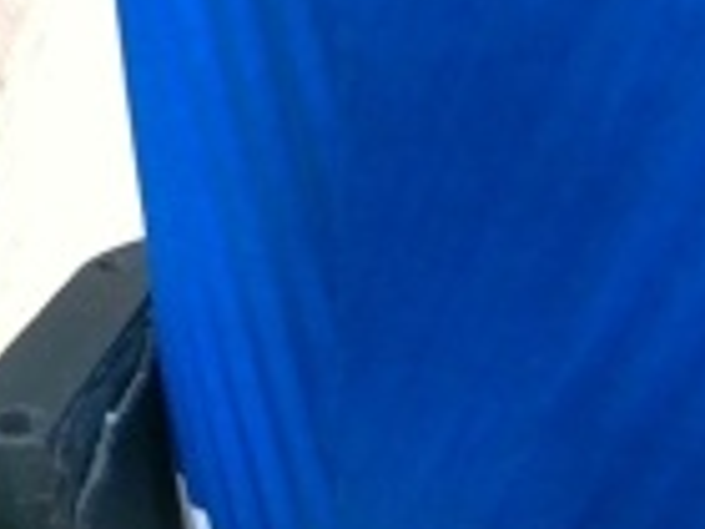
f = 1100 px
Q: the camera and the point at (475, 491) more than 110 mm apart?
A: nope
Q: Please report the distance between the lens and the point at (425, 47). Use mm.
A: 43 mm
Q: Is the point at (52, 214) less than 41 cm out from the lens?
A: yep
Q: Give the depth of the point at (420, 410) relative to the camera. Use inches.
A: 2.1 in
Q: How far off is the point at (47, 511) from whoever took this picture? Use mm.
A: 66 mm
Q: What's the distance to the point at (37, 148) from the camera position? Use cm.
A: 17.9 cm
